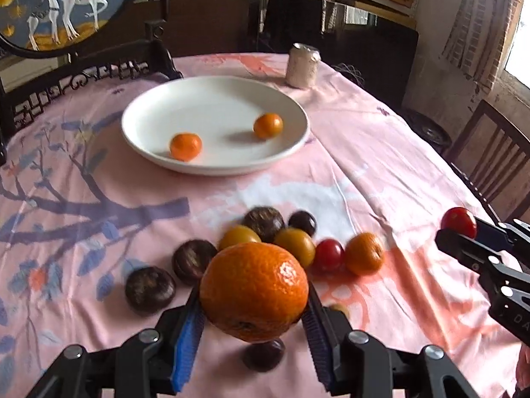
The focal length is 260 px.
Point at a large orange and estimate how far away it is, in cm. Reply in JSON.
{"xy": [253, 287], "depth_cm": 9.2}
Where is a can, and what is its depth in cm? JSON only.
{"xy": [303, 57], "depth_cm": 44.3}
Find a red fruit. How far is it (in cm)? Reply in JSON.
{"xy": [457, 219], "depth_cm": 14.4}
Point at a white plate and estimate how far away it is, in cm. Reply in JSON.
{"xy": [220, 109], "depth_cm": 39.1}
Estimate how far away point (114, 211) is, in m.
0.250
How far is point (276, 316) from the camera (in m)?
0.092
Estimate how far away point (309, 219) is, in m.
0.247
